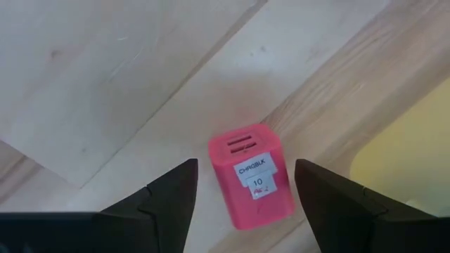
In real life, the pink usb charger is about 1.9 inches long.
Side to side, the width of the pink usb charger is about 1.2 inches.
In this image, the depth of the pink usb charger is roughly 4.0 inches.
